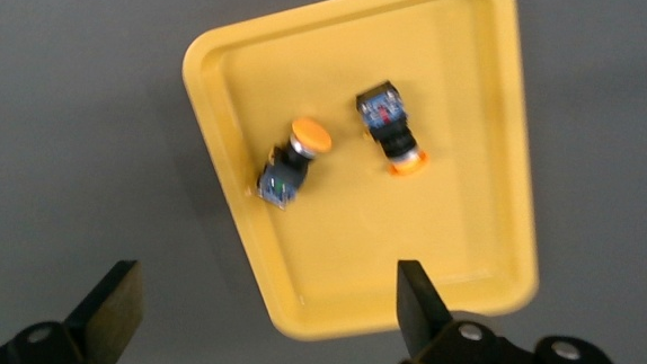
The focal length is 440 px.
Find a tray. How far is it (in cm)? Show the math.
Position in the image: (437, 35)
Edge pixels: (228, 203), (525, 129)
Span in pixels = sqrt((525 - 228)**2 + (203 - 129)**2) = 306 px
True span ~ 26.9 cm
Depth = focal length * true span / span in pixels = 440 * 26.9 / 306 = 38.7 cm
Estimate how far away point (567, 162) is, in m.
0.399
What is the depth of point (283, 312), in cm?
45.7
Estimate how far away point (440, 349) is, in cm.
10.0
